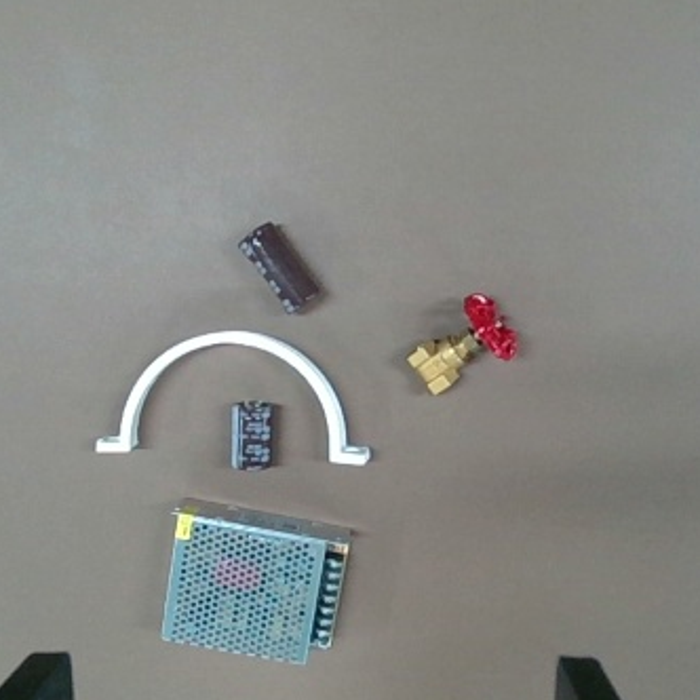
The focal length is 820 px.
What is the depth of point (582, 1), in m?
0.560
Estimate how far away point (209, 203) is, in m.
0.589
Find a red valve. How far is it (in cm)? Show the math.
Location: (496, 336)
Endpoints: (469, 296), (511, 356)
Span in the image = √((511 − 469)² + (356 − 296)²) = 73 px
Physical span ≈ 5.0 cm
Distance from the camera = focal length × physical span ÷ span in the image = 820 × 5.0 ÷ 73 = 56.2 cm
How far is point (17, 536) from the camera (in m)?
0.632
